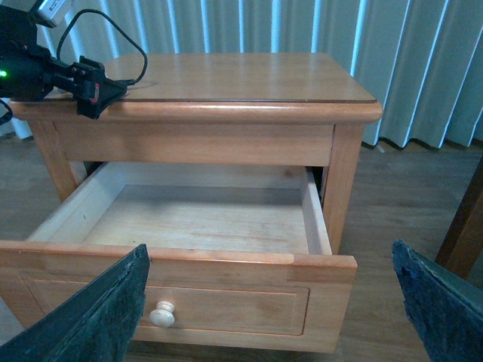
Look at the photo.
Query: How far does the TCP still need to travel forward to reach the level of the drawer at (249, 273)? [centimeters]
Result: 12.5
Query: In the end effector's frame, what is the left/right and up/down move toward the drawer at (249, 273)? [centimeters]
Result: 0.1 to the left, 14.2 down
